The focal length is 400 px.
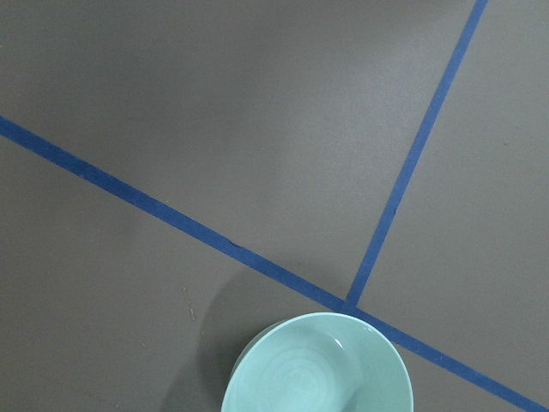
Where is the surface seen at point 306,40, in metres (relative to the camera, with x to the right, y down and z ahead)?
(0.024, -0.124, 0.295)

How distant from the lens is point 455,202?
0.32m

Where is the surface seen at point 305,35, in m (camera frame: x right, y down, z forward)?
(0.023, -0.127, 0.295)

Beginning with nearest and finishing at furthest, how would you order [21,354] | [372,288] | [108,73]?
[21,354] → [108,73] → [372,288]

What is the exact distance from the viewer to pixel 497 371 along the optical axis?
31.6 cm

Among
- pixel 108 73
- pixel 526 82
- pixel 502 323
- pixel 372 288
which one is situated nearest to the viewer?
pixel 108 73

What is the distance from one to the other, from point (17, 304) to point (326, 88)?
0.25 metres

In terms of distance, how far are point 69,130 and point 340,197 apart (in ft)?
0.61

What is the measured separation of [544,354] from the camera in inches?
12.99

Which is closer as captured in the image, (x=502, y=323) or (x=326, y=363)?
(x=326, y=363)

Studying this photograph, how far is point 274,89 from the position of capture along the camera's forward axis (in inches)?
11.26

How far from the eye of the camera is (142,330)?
0.25m

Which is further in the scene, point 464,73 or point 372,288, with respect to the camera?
point 464,73

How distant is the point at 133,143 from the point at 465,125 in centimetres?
25.8

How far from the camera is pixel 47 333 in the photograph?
239 millimetres

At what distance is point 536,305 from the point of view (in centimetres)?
33.1

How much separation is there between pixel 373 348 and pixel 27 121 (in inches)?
10.26

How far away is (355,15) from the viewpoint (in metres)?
0.31

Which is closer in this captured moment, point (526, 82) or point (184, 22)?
point (184, 22)

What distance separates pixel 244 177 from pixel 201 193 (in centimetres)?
3.2

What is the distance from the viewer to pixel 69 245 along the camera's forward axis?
0.805ft

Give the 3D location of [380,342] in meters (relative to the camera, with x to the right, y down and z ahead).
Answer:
(0.067, 0.085, 0.251)

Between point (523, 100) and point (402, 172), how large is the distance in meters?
0.14
